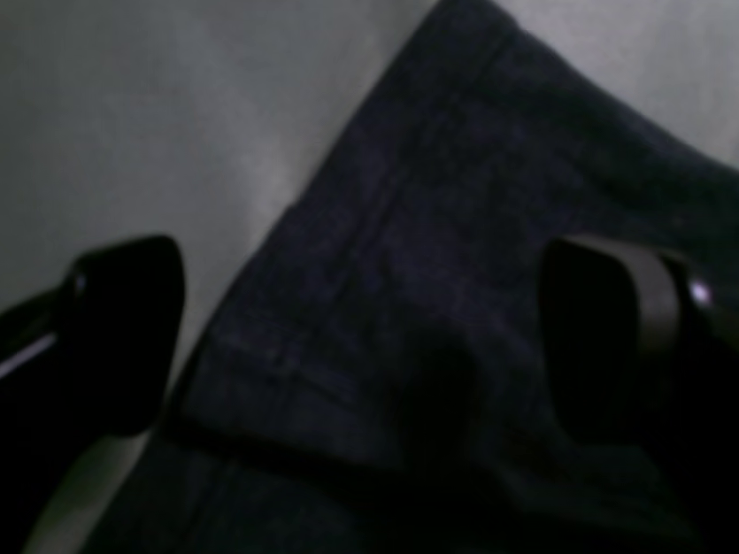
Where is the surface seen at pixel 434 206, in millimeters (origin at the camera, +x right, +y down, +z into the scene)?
(21, -23, 160)

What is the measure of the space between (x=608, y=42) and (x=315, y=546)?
207mm

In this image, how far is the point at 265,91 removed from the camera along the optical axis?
0.160m

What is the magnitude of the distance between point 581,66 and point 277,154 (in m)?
0.120

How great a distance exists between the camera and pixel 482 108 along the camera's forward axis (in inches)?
6.64

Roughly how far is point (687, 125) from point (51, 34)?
8.86 inches

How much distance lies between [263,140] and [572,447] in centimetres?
14.0

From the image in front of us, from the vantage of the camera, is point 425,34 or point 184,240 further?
point 425,34

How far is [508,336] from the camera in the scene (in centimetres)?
15.6

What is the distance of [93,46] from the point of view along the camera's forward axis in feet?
0.498

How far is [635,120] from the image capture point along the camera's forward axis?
174mm

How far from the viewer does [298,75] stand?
0.163 metres

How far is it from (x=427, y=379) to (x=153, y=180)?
4.08 inches

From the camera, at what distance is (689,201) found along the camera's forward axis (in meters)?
0.174

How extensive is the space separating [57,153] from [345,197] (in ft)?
0.285

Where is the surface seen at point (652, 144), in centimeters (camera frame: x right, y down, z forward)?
(10.1, -4.7, 17.4)

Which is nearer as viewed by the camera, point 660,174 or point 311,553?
point 311,553

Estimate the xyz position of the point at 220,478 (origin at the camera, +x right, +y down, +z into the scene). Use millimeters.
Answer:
(-42, 56, 132)

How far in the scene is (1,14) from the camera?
148mm

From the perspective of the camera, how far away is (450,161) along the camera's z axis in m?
0.163

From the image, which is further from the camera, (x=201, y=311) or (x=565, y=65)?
(x=565, y=65)
